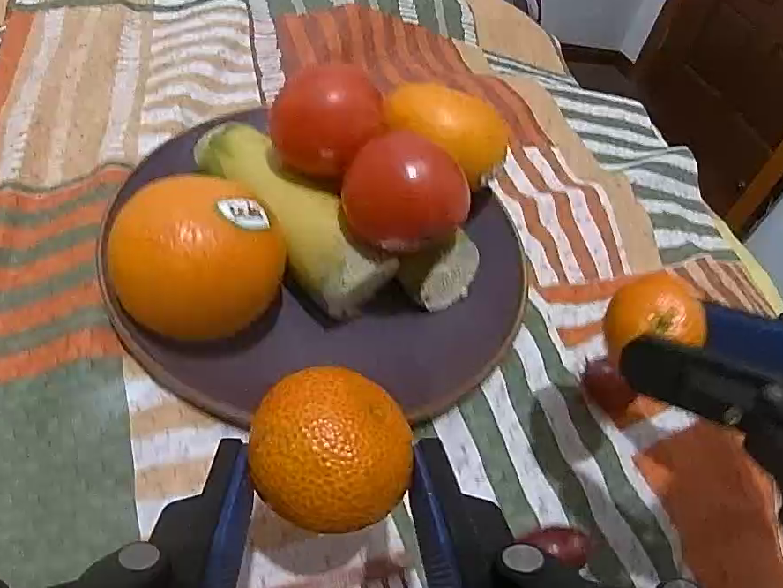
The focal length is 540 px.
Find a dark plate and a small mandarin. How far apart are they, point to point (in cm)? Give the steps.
Dark plate: pixel (421, 358), depth ≈ 21.7 cm
Small mandarin: pixel (331, 450), depth ≈ 10.2 cm
Difference across the image ≈ 3.7 cm
Depth difference = 21.7 - 10.2 = 11.5 cm
Straight-line distance = √(difference across the image² + depth difference²) = √(3.7² + 11.5²) = 12.1 cm
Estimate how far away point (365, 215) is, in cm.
19.1
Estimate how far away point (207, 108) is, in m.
0.296
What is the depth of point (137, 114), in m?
0.283
